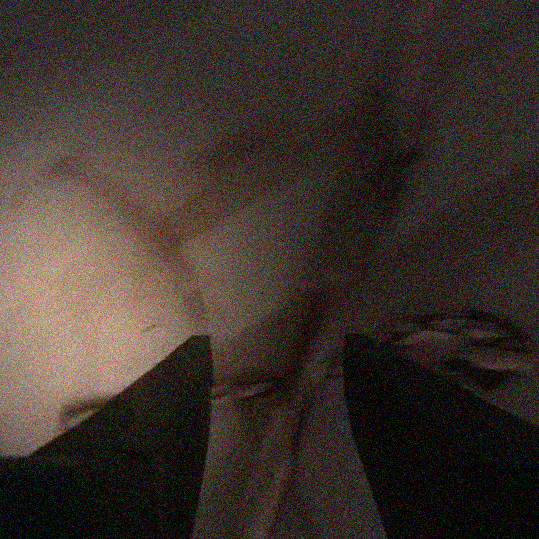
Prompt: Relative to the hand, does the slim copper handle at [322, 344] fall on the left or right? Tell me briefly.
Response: Going by the photo, right.

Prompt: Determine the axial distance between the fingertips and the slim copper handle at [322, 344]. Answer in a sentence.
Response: The slim copper handle at [322, 344] is 5.4cm ahead.

